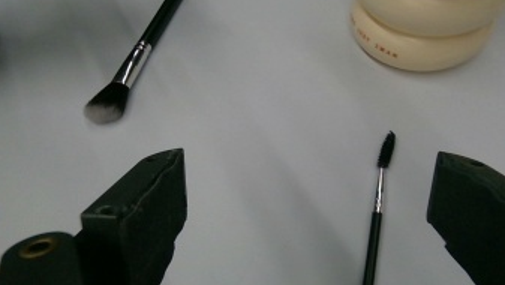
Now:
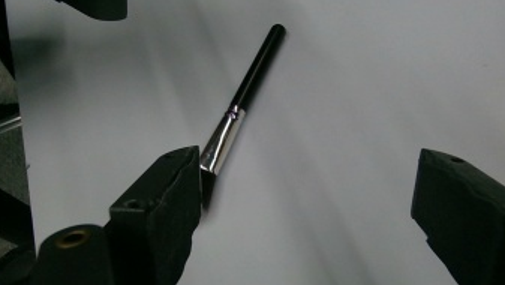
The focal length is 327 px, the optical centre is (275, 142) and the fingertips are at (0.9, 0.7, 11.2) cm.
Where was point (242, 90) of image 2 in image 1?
[147, 31]
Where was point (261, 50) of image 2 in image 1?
[162, 6]
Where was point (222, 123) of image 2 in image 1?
[132, 53]
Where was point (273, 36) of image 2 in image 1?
out of view
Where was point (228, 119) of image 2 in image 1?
[137, 49]
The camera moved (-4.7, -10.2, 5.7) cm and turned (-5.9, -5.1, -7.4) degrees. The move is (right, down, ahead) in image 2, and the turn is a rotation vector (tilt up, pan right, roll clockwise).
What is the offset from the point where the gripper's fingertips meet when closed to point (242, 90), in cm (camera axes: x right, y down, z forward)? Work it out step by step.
In image 1: (147, 31)
Lens distortion: small
With the camera's turn undone = (147, 31) rotated by (5.9, 5.1, 7.4) degrees = (192, -18)
Parallax in y = -18 − 90 = -108 px
Pixels from centre = -18 − 142 = -160 px
Depth = (focal length × move down − pixels from centre × move ahead) / parallax = (327 × (-10.2) − (-160) × 5.7) / (-108) = (-3335.4 − (-912)) / (-108) = -2423.4 / (-108) = 22.4 cm
Right of the camera = (x − centre x) × depth / focal length = (242 − 275) × 22.4 / 327 = -2.3 cm
Down from the camera = (y − centre y) × depth / focal length = (90 − 142) × 22.4 / 327 = -3.6 cm
Offset = (right, down, depth) − fingertips = (-2.3, -3.6, 22.4) − (0.9, 0.7, 11.2) = (-3.2, -4.3, 11.2) cm
Would the fingertips close on that exact spot? no
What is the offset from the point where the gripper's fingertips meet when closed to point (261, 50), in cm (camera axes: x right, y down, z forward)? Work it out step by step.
In image 1: (162, 6)
Lens distortion: small
With the camera's turn undone = (162, 6) rotated by (5.9, 5.1, 7.4) degrees = (210, -44)
Parallax in y = -44 − 50 = -94 px
Pixels from centre = -44 − 142 = -186 px
Depth = (focal length × move down − pixels from centre × move ahead) / parallax = (327 × (-10.2) − (-186) × 5.7) / (-94) = (-3335.4 − (-1060.2)) / (-94) = -2275.2 / (-94) = 24.2 cm
Right of the camera = (x − centre x) × depth / focal length = (261 − 275) × 24.2 / 327 = -1.0 cm
Down from the camera = (y − centre y) × depth / focal length = (50 − 142) × 24.2 / 327 = -6.8 cm
Offset = (right, down, depth) − fingertips = (-1.0, -6.8, 24.2) − (0.9, 0.7, 11.2) = (-1.9, -7.5, 13.0) cm
Would the fingertips close on that exact spot? no
